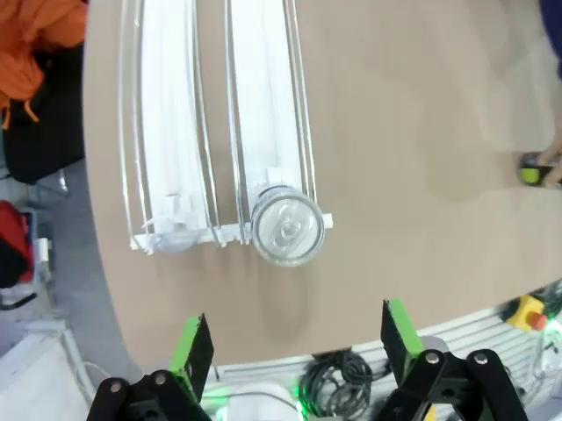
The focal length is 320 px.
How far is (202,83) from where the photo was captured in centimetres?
35.3

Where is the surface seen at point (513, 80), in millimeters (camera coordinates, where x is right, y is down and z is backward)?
(372, -218, -383)

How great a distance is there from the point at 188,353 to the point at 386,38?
423mm

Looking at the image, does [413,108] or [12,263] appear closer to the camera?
[413,108]

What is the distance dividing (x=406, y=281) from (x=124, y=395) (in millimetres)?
394

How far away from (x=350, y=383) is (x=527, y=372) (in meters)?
0.56

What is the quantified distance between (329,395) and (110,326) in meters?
1.19

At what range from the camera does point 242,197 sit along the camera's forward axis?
37.4 centimetres

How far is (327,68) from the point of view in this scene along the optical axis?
36.4cm

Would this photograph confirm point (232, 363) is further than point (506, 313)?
No

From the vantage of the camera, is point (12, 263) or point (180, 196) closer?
point (180, 196)

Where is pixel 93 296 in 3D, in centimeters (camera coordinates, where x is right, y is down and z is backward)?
(-88.1, 37.7, -128.3)

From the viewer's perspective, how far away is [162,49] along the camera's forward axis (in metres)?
0.34

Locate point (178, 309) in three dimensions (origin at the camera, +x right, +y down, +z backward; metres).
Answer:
(-0.134, 0.121, -0.388)

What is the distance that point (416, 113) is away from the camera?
379 millimetres

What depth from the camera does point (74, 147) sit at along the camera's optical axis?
0.82 metres

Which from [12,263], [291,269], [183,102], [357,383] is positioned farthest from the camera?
[12,263]

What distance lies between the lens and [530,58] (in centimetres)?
38.0

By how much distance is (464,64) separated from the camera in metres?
0.38

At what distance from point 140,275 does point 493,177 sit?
51.2 centimetres

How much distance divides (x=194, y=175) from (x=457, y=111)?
36.2 cm

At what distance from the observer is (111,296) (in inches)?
14.92

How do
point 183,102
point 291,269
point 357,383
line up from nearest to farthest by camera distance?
point 183,102 < point 291,269 < point 357,383
